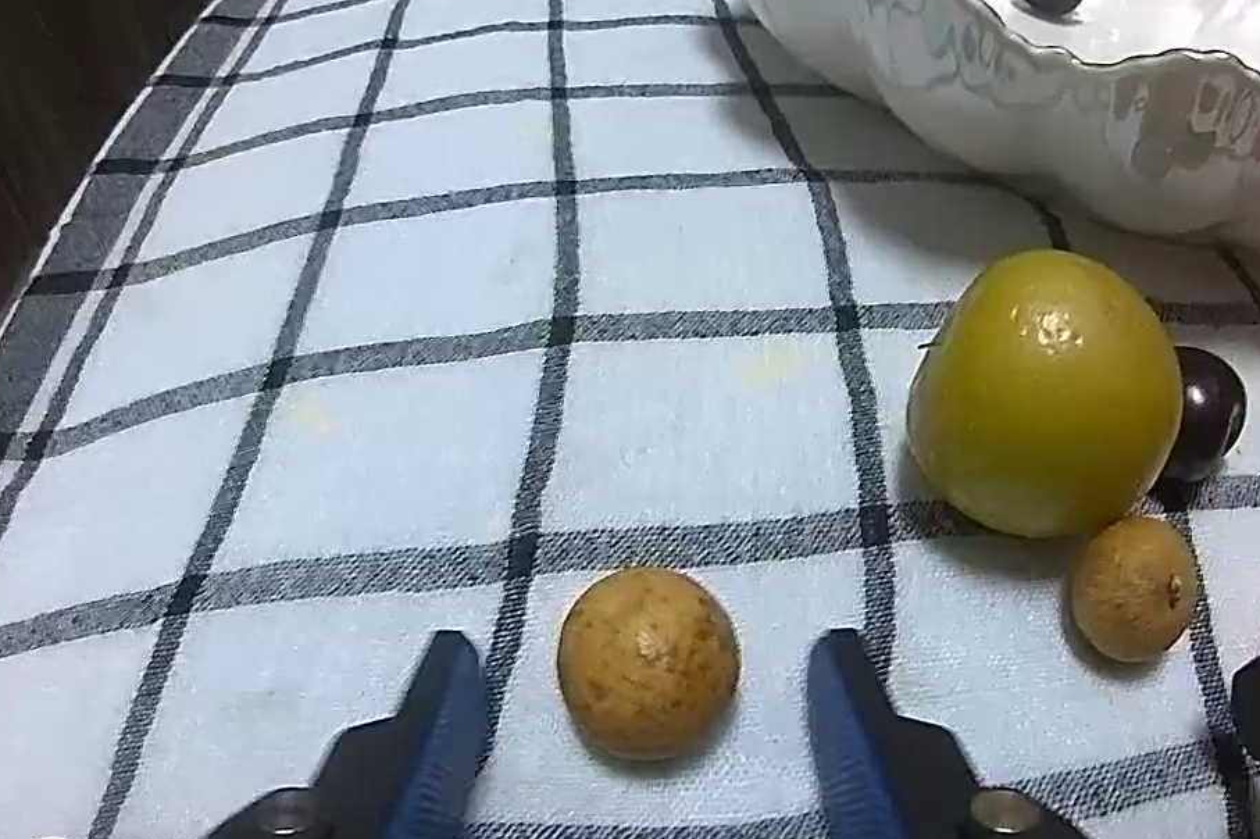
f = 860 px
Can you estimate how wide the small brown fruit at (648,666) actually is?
About 2.5 centimeters.
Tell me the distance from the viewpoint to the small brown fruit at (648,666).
About 10.8 centimeters.
